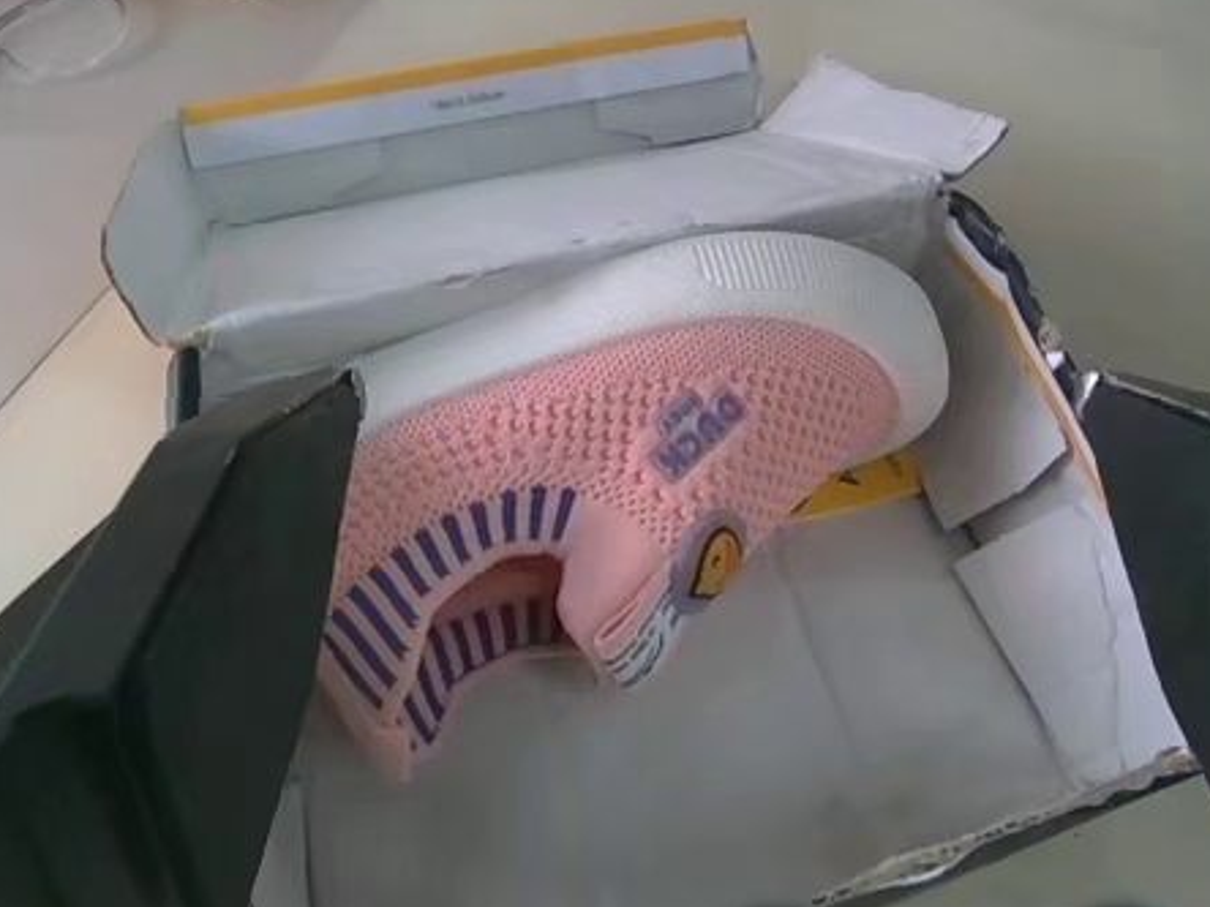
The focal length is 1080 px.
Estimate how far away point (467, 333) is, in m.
0.217
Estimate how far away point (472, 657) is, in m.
0.222
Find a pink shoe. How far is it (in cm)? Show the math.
Position in the image: (579, 450)
Edges: (546, 291), (679, 625)
Size in the image = sqrt((679 - 546)**2 + (625 - 291)**2) = 360 px
Real size ~ 7.2 cm
Depth = focal length * real size / size in the image = 1080 * 7.2 / 360 = 21.6 cm
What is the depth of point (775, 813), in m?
0.219
